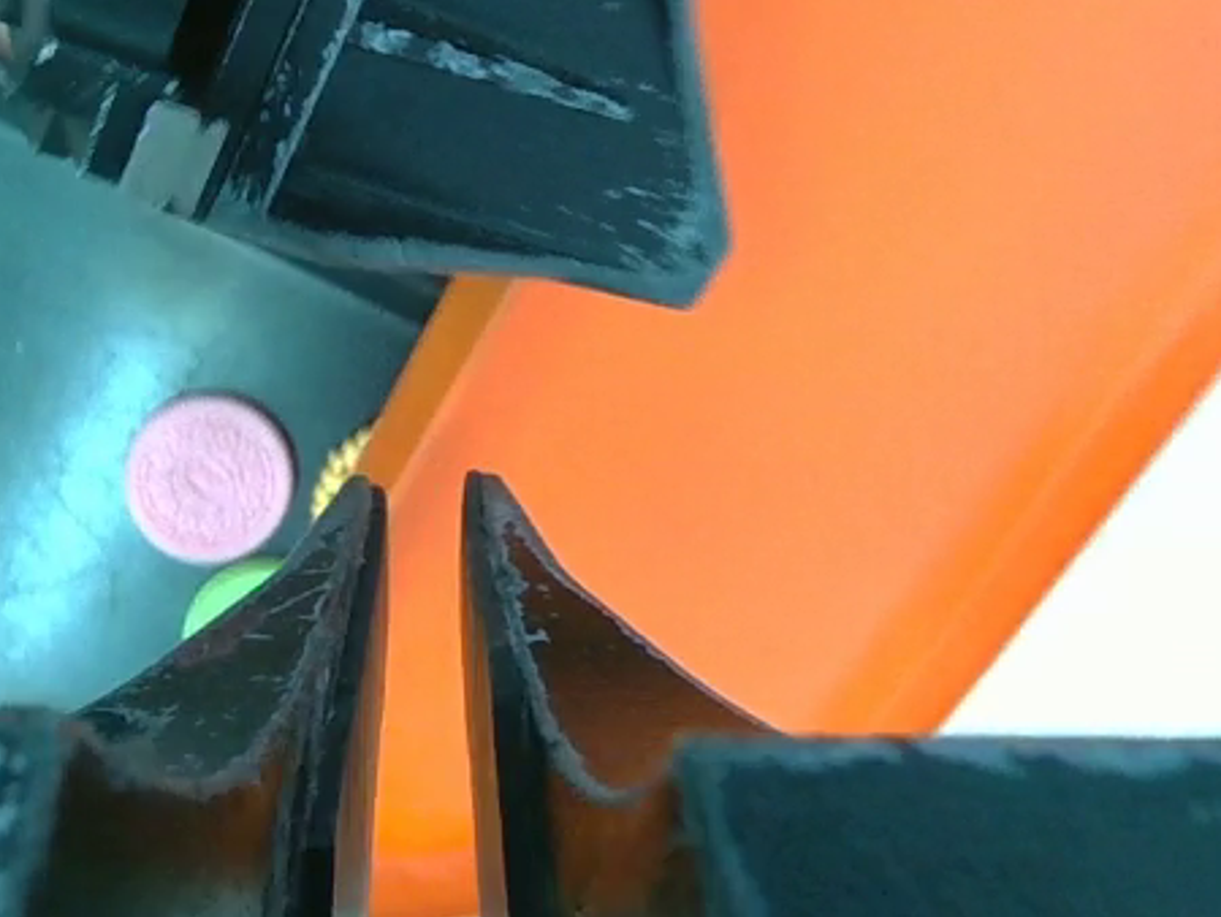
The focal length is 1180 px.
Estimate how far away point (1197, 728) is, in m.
0.353
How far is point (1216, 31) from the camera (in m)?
0.220
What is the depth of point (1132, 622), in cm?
34.8
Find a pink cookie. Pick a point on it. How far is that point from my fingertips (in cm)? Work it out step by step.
Where the fingertips would meet: at (425, 501), depth ≈ 14.9 cm
Pink cookie: at (212, 465), depth ≈ 30.8 cm
Ahead = object depth - fingertip depth = 30.8 - 14.9 = 15.9 cm
Right of the fingertips ≈ -6.0 cm
Down from the fingertips ≈ 1.3 cm
Total distance = sqrt(ahead^2 + right^2 + down^2) = sqrt(15.9^2 + (-6.0)^2 + 1.3^2) = 17.0 cm
